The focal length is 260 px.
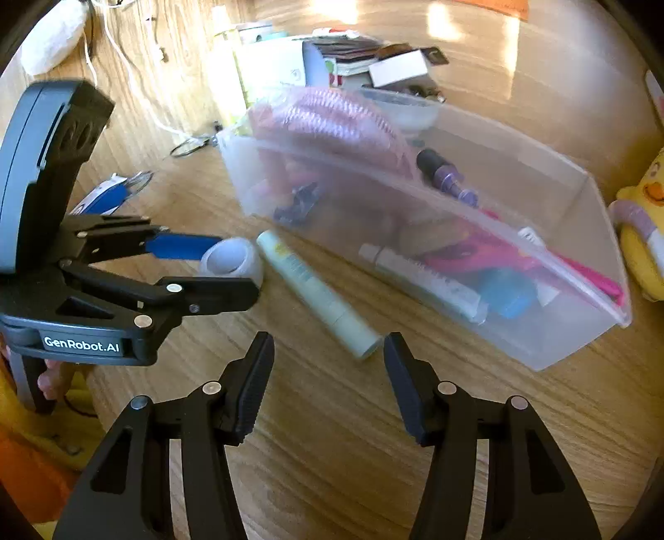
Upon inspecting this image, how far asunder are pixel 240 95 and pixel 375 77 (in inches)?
7.00

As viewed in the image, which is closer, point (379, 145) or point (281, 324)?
point (379, 145)

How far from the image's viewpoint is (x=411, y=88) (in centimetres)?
24.3

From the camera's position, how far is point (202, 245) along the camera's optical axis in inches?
6.33

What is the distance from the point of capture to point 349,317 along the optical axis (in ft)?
0.422

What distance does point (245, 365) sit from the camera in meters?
0.088

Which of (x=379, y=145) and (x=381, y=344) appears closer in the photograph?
(x=379, y=145)

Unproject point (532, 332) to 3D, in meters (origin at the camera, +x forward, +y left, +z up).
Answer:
(0.095, -0.101, -0.028)

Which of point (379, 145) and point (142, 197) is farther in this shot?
point (142, 197)

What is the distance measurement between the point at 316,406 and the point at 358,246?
0.090 metres

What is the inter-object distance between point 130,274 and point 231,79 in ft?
0.892

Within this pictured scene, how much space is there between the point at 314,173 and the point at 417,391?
4.21 inches

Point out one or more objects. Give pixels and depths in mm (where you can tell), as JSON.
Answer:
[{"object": "pale green tube", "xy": [320, 295], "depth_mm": 138}, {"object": "white tape roll", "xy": [233, 260], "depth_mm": 154}, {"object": "clear plastic bin", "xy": [540, 332]}]

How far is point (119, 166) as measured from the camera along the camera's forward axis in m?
0.283

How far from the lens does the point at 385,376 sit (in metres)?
0.122

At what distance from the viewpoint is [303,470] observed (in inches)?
3.75

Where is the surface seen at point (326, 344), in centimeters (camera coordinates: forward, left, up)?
(13.5, 0.0, -3.6)

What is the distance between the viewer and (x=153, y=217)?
0.231 m
